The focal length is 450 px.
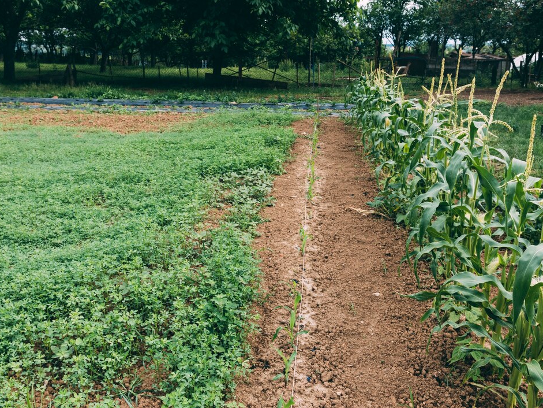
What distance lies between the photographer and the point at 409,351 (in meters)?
2.96

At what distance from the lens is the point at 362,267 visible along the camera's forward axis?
13.2ft

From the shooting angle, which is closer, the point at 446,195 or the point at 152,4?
the point at 446,195

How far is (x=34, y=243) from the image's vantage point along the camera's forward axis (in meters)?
4.11

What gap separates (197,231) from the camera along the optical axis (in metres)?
4.41

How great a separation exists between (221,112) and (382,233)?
808cm

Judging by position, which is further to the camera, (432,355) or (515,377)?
(432,355)

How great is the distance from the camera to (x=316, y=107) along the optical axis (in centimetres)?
1325

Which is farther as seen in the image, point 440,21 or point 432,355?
point 440,21

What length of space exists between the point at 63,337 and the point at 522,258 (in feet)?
8.89

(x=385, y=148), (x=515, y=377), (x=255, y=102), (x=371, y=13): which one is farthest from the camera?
(x=371, y=13)

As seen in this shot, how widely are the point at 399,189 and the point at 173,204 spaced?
2516mm

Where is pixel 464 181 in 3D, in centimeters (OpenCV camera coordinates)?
(135, -16, 313)

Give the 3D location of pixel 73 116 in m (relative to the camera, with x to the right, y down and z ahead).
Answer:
(-4.96, -2.19, 11.23)

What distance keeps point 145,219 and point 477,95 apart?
55.1 feet

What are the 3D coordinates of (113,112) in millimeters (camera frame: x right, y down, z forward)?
(-4245, -2465, 12081)

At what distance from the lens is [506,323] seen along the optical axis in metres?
2.31

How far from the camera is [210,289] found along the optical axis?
10.7 ft

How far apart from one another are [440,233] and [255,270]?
1537mm

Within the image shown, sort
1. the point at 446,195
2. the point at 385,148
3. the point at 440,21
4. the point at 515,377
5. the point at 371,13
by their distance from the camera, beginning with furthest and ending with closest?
the point at 371,13, the point at 440,21, the point at 385,148, the point at 446,195, the point at 515,377

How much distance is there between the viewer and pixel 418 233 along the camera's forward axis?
3171 millimetres

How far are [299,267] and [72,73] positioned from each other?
663 inches

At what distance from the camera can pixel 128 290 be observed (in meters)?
3.27
